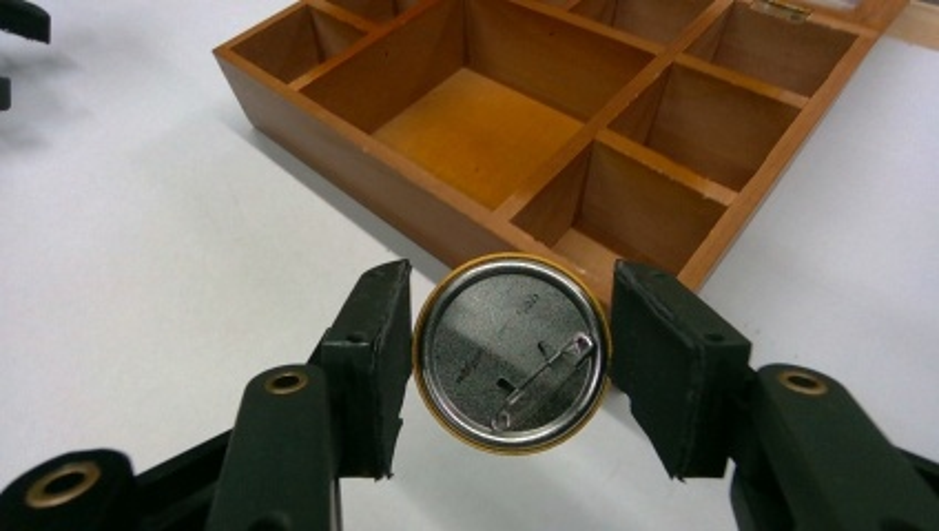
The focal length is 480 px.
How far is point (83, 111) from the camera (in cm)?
31.9
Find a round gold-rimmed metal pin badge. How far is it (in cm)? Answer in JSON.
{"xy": [510, 352], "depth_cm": 9.1}
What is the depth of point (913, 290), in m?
0.198
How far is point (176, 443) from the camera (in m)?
0.187
